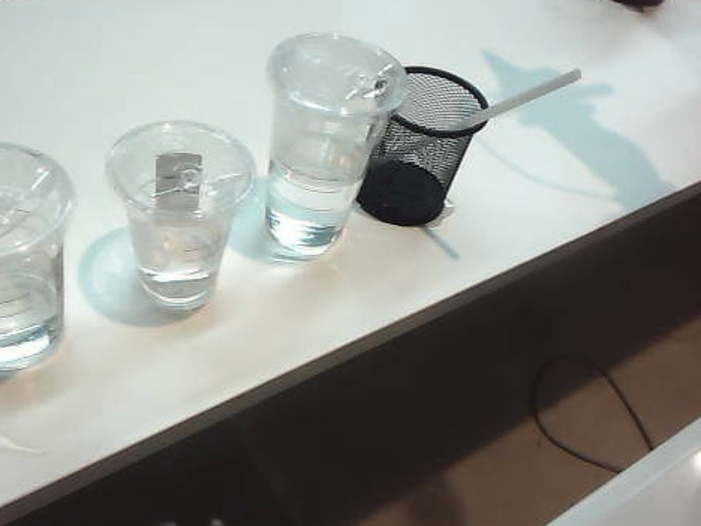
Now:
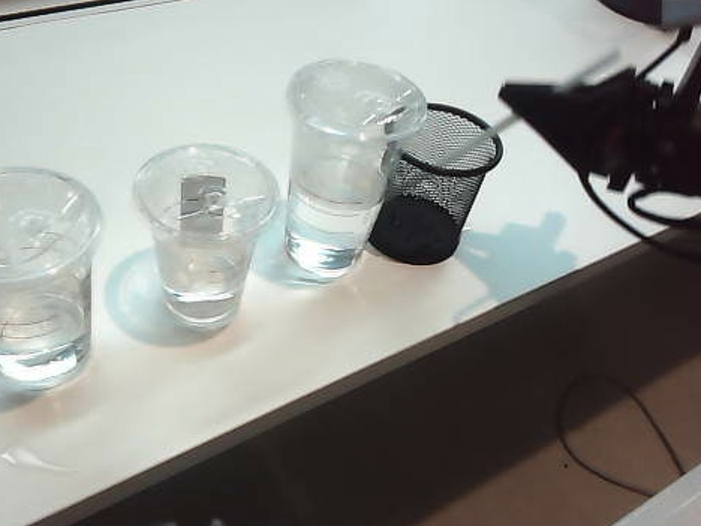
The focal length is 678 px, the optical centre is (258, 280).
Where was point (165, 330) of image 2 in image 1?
[140, 310]
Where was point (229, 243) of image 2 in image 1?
[205, 221]
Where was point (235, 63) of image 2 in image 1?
[212, 40]
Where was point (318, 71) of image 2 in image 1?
[299, 45]
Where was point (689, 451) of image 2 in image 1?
[658, 428]
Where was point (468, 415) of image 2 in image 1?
[444, 395]
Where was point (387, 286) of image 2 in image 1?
[364, 266]
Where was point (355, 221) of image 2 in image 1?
[337, 197]
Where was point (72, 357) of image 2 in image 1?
[45, 337]
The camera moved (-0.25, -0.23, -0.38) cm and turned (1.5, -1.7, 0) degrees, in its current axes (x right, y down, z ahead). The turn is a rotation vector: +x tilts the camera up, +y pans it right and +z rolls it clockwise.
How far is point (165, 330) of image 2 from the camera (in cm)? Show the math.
Same point in image 1: (140, 310)
Lens distortion: small
Without the rotation = (140, 310) rotated by (-1.5, 1.7, 0) degrees = (160, 328)
Shift in x = 160 - 165 = -5 px, too small to triangulate
Estimated depth ≈ 50.1 cm
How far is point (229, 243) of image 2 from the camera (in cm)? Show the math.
Same point in image 1: (205, 221)
Lens distortion: small
Without the rotation = (205, 221) rotated by (-1.5, 1.7, 0) degrees = (225, 239)
Shift in x = 225 - 229 = -4 px, too small to triangulate
Estimated depth ≈ 43.5 cm
